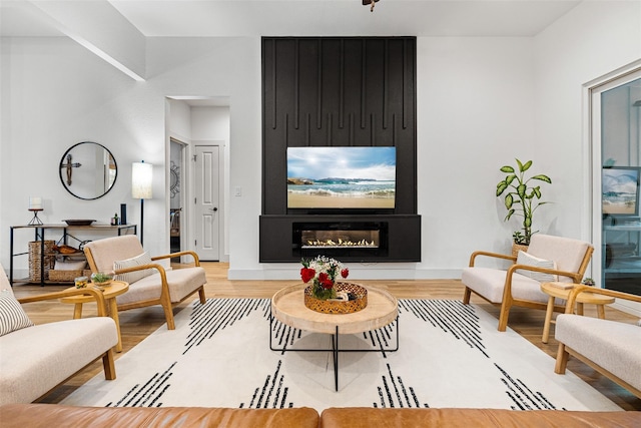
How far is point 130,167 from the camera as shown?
4836mm

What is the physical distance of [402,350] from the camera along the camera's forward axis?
8.27 feet

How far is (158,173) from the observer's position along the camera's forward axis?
4.85 metres

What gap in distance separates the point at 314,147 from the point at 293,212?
38.3 inches

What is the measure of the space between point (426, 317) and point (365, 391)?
1.48 m

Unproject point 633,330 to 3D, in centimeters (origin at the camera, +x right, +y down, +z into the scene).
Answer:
(178, 66, 190)

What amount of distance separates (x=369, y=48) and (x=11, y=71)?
5.06m

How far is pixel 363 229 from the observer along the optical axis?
480 centimetres

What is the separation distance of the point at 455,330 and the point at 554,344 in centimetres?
73

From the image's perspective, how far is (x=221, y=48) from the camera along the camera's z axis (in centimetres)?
481

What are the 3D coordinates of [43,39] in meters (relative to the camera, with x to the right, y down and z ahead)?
(-3.91, -2.46, 4.73)

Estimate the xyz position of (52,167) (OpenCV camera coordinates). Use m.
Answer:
(-3.84, -0.66, 4.79)

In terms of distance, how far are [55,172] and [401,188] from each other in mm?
4960

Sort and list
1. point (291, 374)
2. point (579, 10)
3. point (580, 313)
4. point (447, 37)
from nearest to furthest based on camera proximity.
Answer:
point (291, 374)
point (580, 313)
point (579, 10)
point (447, 37)

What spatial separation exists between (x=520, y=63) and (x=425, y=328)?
13.7 ft

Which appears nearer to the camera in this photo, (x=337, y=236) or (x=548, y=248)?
(x=548, y=248)

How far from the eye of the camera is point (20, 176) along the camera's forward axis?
4.76 m

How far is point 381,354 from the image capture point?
2.44m

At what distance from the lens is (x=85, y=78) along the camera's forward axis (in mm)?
4770

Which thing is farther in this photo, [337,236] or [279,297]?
[337,236]

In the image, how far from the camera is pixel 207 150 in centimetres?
638

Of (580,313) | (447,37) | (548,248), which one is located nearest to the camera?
(580,313)

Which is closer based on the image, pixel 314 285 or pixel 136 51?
pixel 314 285
